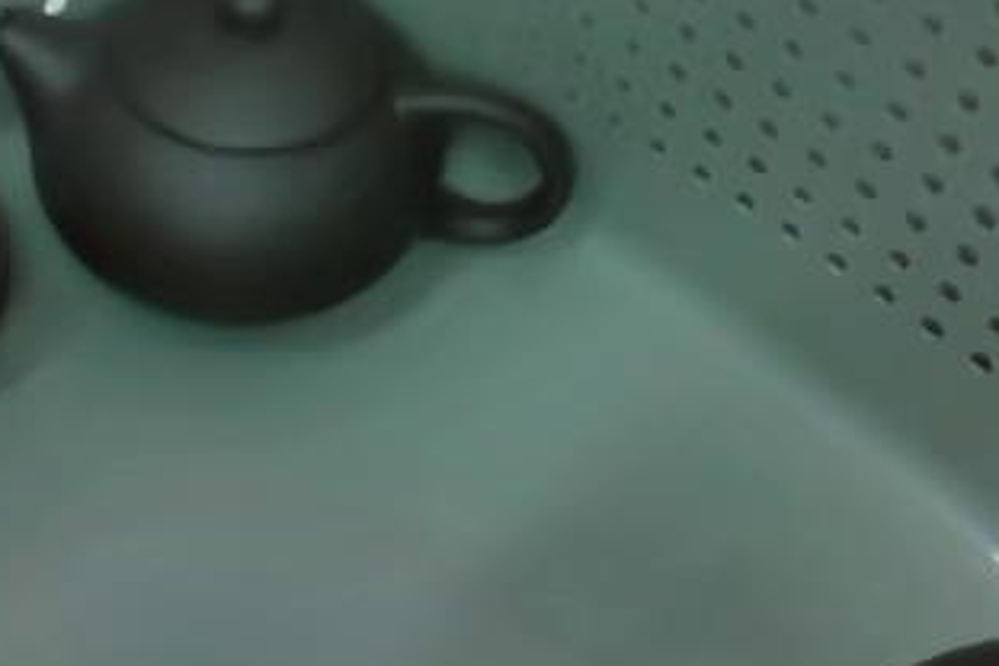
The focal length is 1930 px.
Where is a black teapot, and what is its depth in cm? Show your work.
Position in the image: (241, 136)
Opposite edges: (43, 192), (454, 80)
Size in pixels = √((454 − 43)² + (192 − 80)²) = 426 px
Physical size ≈ 8.5 cm
Distance = focal length × physical size ÷ size in pixels = 1930 × 8.5 ÷ 426 = 38.5 cm
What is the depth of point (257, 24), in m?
0.368
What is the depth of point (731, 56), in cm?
35.0
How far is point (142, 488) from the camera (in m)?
0.358
